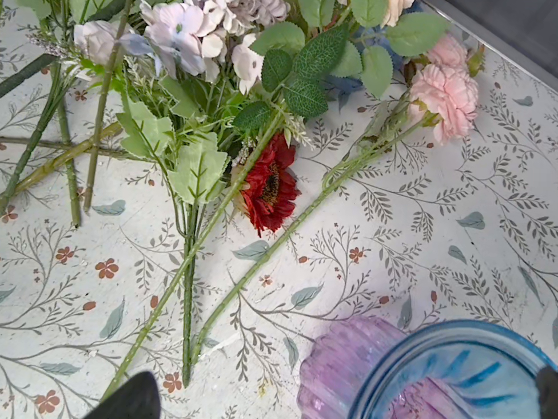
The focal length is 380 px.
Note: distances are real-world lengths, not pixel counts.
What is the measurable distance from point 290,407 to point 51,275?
0.223 meters

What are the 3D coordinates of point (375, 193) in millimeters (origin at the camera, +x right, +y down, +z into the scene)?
(100, -16, 386)

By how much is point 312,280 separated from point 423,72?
0.722ft

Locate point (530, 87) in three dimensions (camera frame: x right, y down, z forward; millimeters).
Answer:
(312, -142, 418)

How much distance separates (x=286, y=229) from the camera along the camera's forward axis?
374mm

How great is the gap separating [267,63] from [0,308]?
0.923ft

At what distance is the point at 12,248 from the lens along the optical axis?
0.371 meters

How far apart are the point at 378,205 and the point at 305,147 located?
0.094 m

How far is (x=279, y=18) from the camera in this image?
30.6 centimetres

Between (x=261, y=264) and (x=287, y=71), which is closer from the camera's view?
(x=287, y=71)

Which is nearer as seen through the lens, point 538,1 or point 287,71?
point 287,71

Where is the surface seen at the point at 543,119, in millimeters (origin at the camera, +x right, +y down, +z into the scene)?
(321, -101, 408)

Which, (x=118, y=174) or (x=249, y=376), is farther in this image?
(x=118, y=174)

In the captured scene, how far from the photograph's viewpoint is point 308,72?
293 mm

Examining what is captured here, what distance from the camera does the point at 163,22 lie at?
0.290 m

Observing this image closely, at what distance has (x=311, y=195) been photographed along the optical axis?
0.384 metres

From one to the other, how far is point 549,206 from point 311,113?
29.3 cm

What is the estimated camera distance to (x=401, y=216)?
0.380 m

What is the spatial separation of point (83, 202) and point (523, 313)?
423mm

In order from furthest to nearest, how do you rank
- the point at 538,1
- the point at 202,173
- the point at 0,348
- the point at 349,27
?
1. the point at 538,1
2. the point at 0,348
3. the point at 202,173
4. the point at 349,27

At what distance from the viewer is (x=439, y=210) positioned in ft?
1.252

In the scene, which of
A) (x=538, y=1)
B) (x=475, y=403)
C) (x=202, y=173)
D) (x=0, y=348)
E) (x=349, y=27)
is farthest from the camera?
(x=538, y=1)

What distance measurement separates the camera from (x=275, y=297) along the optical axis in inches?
14.22
